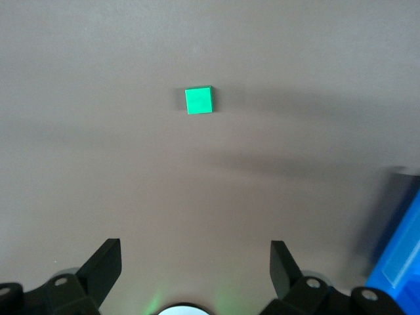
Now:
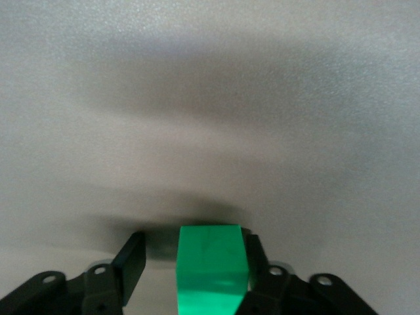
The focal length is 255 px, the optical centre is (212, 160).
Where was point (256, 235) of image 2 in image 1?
on the gripper
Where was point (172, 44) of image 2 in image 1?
[185, 13]
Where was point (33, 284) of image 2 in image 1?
on the gripper
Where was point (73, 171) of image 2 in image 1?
[154, 64]
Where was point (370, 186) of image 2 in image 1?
[262, 59]
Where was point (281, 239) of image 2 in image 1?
[233, 88]
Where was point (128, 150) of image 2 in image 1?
[173, 53]
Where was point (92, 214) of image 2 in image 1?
[160, 82]
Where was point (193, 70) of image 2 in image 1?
[192, 21]
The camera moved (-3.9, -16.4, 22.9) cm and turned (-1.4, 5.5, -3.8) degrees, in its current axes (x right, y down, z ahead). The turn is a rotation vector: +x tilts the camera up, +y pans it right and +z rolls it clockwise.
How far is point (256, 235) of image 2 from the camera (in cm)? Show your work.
Match in image 1: it moves with the camera, so can't triangulate
Depth ≈ 15.2 cm
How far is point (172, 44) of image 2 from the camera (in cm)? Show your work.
Match in image 1: (185, 13)
Lens distortion: small
Without the rotation = (185, 13) rotated by (1.4, -5.5, 3.8) degrees = (170, 0)
Shift in y = 0 - 44 = -44 px
Pixels from centre = 0 - 160 = -160 px
Depth = (focal length · move down - pixels from centre · move ahead) / shift = (255 · (-16.4) - (-160) · 22.9) / (-44) = (-4182 - (-3664)) / (-44) = -518 / (-44) = 11.8 cm
